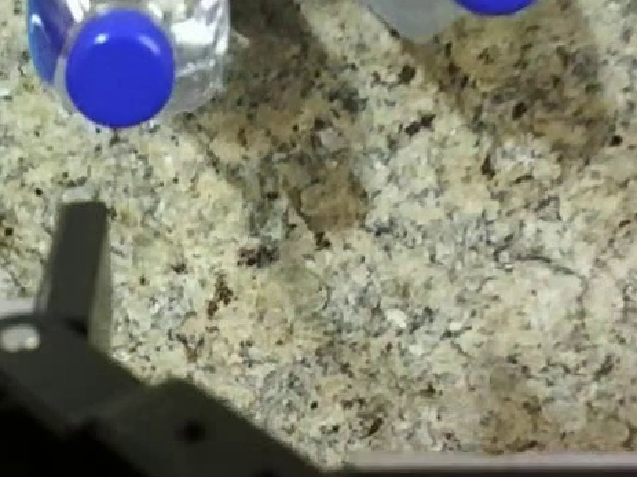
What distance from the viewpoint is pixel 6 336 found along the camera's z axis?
114 millimetres

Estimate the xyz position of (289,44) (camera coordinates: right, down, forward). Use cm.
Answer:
(-1.3, -8.8, 45.4)

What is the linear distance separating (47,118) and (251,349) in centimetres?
16.3

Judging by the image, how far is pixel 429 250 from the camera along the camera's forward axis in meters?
0.517

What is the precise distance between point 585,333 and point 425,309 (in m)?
0.087

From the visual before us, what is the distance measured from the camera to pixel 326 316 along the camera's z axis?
0.528 m

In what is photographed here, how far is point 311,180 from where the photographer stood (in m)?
0.489

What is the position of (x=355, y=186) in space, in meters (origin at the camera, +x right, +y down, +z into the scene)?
(0.017, -0.026, 0.493)

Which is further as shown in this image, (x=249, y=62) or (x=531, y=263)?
(x=531, y=263)

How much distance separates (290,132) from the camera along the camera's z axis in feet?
1.560

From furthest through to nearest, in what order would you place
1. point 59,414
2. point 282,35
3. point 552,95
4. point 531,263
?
point 531,263
point 552,95
point 282,35
point 59,414

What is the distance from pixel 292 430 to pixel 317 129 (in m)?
0.177

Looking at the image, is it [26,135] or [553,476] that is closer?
[553,476]

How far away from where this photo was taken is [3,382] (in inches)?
4.24

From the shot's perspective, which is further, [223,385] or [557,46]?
[223,385]

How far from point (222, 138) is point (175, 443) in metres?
0.387

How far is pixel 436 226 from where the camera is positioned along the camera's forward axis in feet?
1.674

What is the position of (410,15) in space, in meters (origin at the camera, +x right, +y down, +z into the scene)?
(0.028, -0.069, 0.313)

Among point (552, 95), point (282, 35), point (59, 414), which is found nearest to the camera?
point (59, 414)

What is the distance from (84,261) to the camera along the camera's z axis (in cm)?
13.6

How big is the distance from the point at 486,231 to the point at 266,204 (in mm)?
111

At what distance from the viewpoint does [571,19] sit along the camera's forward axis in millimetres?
467
